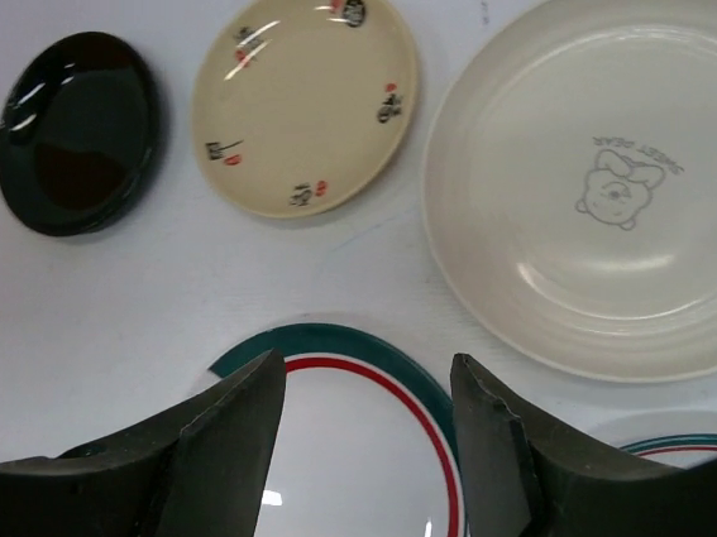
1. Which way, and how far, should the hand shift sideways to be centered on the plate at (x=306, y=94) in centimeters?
left 4.6
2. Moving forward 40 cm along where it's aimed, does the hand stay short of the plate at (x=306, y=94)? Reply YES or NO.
NO
